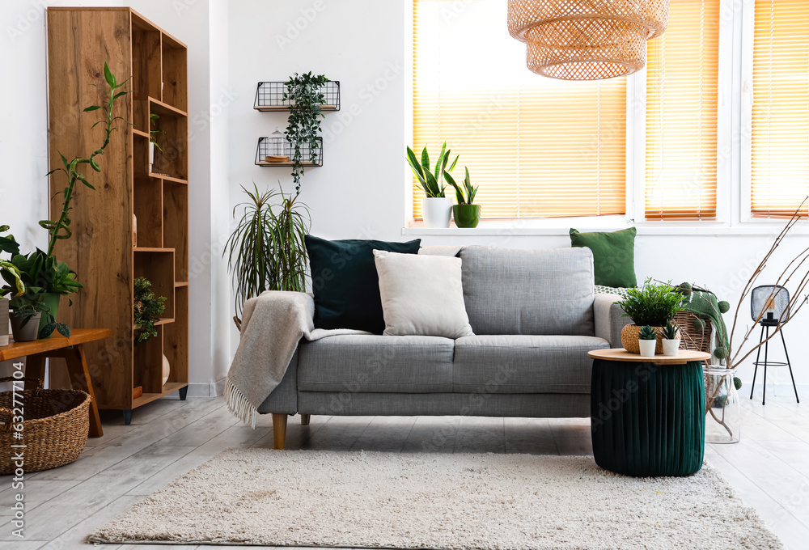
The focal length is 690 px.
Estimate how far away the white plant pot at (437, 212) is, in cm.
433.6
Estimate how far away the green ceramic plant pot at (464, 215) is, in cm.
430.9
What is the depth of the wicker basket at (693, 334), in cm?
370.5
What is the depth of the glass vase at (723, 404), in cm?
286.7
